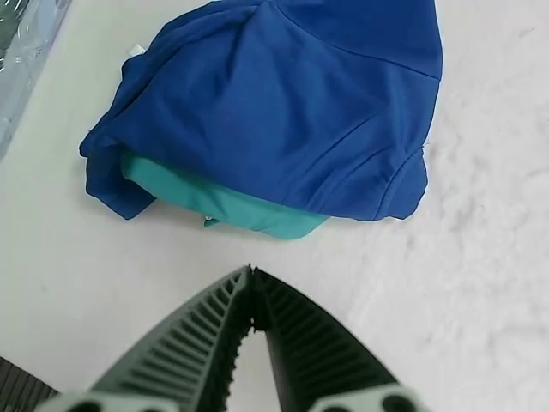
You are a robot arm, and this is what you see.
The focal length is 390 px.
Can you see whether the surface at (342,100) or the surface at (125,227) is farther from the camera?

the surface at (125,227)

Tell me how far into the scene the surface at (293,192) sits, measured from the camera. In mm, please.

265 millimetres

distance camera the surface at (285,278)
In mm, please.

295 millimetres

